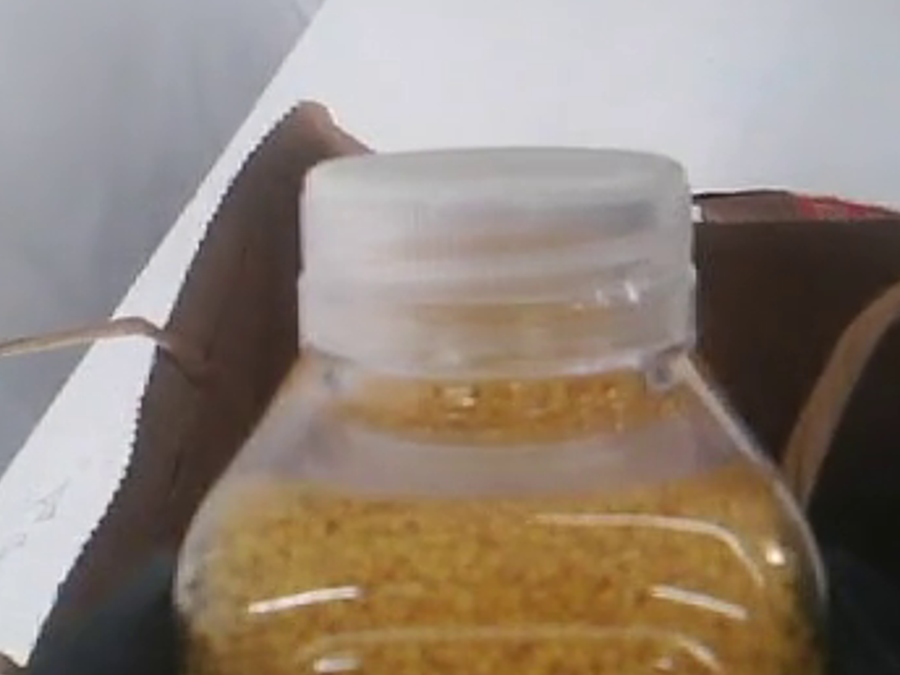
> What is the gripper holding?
No gripper is visible, so can't tell
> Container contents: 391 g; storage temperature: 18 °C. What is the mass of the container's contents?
391 g
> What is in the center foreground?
It is a clear container with a translucent cap, filled with something yellowish and grainy.
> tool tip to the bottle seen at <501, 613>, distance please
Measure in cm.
3.3
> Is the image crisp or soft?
The image is soft and a bit blurry, with little fine detail.
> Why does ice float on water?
Ice floats because it is less dense than liquid water.
